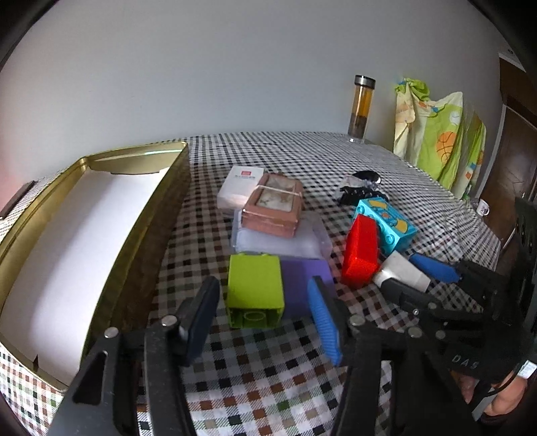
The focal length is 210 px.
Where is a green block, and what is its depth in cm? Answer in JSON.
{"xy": [254, 303], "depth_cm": 10.3}
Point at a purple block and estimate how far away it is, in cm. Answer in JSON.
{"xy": [297, 271], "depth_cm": 13.5}
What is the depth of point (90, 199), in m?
0.201
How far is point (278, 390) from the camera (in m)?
0.088
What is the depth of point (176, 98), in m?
0.372
